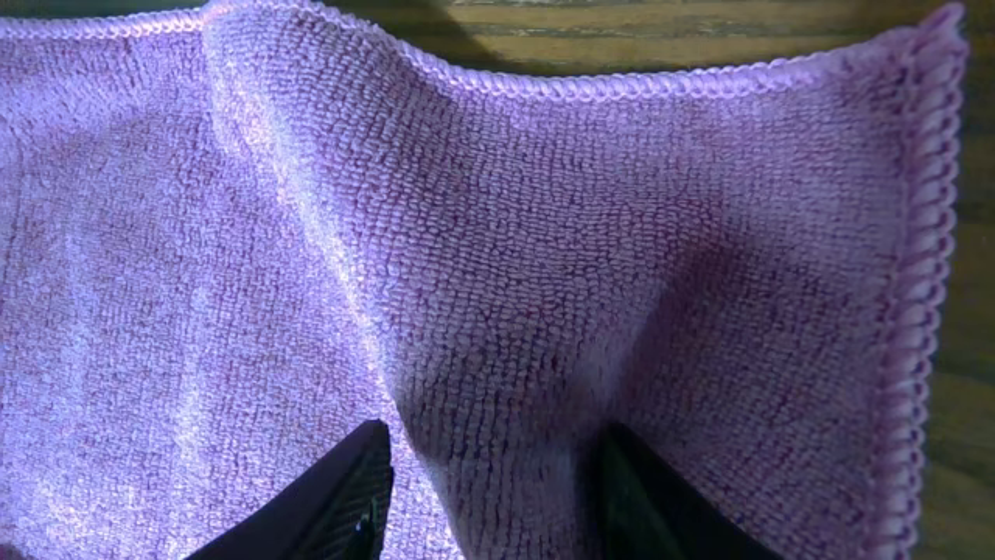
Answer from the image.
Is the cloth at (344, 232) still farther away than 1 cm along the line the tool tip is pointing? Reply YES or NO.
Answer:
YES
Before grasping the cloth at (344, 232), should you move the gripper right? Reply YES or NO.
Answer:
NO
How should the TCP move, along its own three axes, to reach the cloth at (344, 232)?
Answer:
left by 2.9 cm, up by 3.8 cm, forward by 2.1 cm
